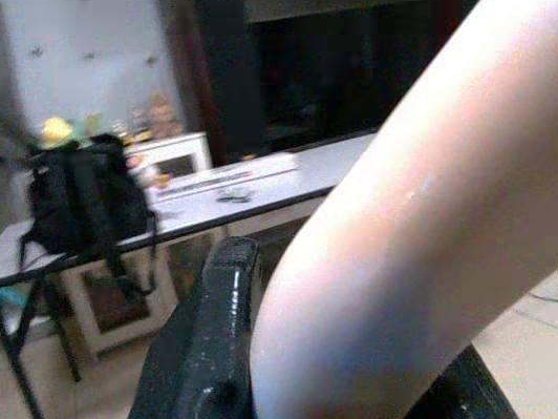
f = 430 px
The surface at <93, 248> is how far from the backpack at <87, 204> (centimetres)? Roughly is fine. Leave out the unit. Not visible? Then just say "null".
12
How do the surface at <523, 197> and the surface at <94, 206> compare, which is closer to the camera?
surface at <523, 197>
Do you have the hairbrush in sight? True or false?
false
What's the camera depth reading for the surface at <257, 193> (centimetres)? Roughly is fine. Leave out the unit.
122
